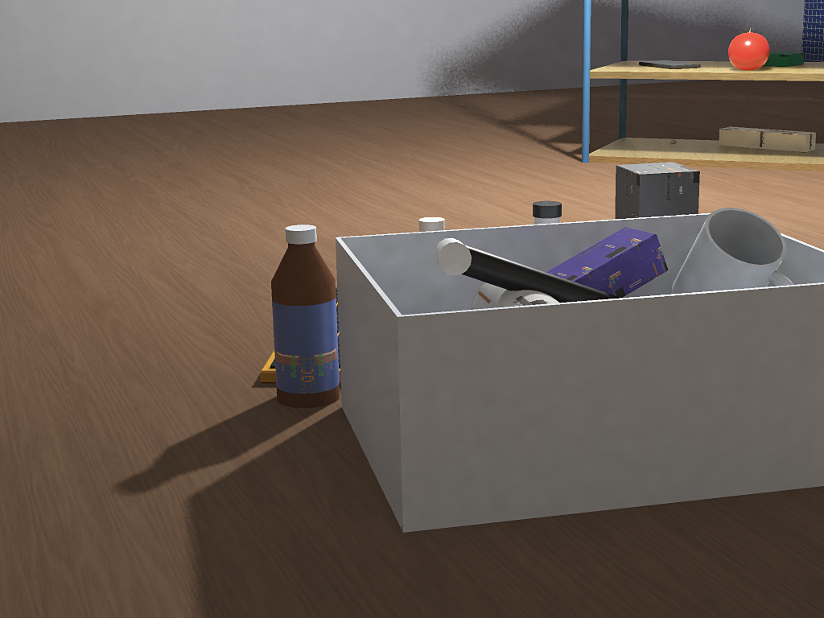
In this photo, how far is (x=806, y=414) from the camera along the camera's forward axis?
102.3cm

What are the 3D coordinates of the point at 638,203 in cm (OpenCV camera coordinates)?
(24.6, -11.5, 139.4)

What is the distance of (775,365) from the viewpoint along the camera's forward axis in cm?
100.6

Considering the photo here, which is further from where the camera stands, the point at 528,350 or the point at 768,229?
the point at 768,229

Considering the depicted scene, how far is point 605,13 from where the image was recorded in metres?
4.477

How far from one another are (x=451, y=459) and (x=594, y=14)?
372.5 cm

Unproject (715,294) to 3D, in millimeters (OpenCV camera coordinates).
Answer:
(232, -11, 980)

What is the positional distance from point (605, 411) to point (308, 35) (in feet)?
10.840

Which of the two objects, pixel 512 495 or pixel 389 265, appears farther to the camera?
pixel 389 265

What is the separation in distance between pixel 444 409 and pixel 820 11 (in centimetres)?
417.5

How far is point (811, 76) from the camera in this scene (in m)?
2.560

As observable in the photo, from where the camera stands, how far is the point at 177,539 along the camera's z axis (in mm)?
972

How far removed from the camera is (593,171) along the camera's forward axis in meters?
2.660

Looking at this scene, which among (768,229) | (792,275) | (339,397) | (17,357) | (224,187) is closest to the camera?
(768,229)

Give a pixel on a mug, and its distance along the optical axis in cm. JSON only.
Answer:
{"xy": [740, 244], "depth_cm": 109.7}

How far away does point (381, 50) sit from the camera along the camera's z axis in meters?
4.211

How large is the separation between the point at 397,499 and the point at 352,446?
0.172 meters

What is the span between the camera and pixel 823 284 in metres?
0.997
